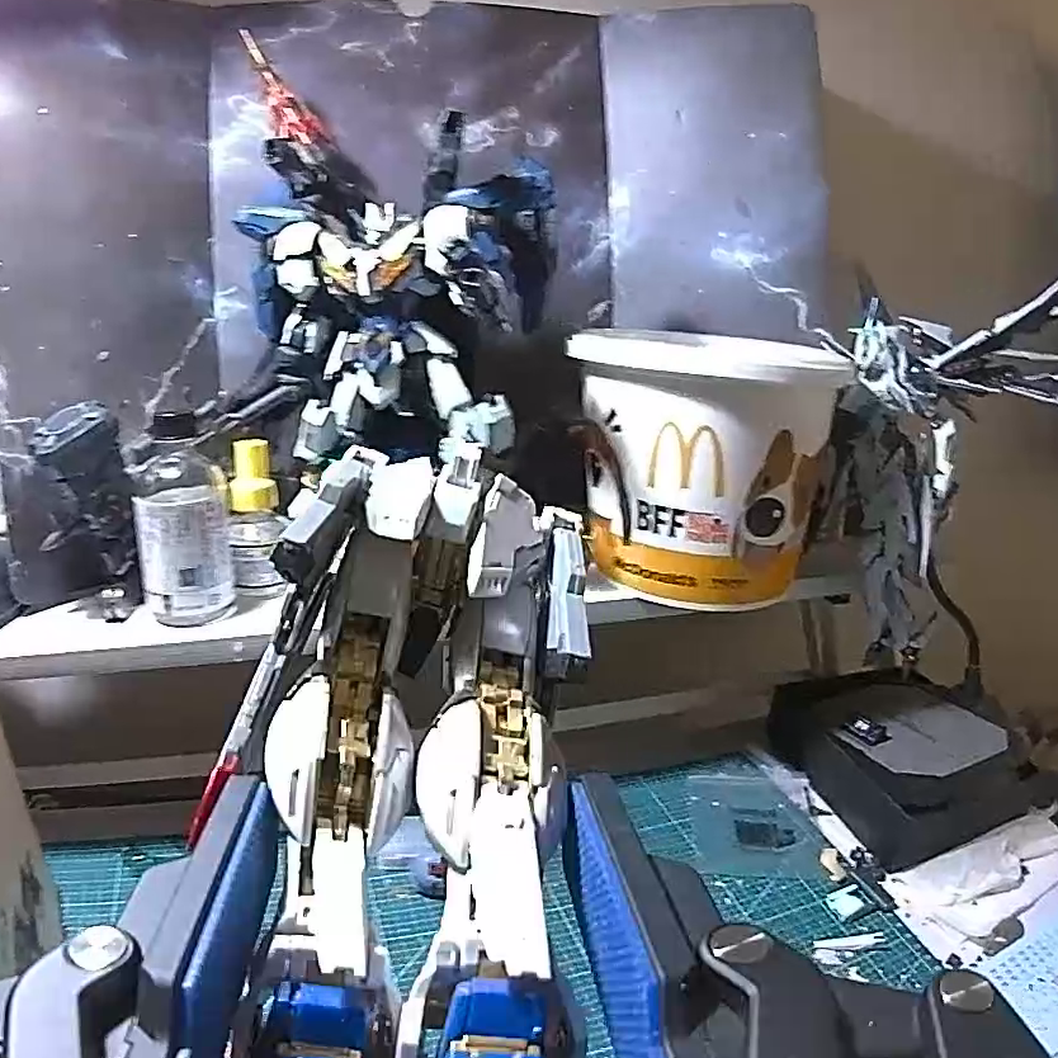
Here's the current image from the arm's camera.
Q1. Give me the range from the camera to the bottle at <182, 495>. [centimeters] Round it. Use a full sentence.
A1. The bottle at <182, 495> lies at roughly 39cm from the camera.

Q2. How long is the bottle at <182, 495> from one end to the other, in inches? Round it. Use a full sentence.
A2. The physical length of the bottle at <182, 495> comes to roughly 4in.

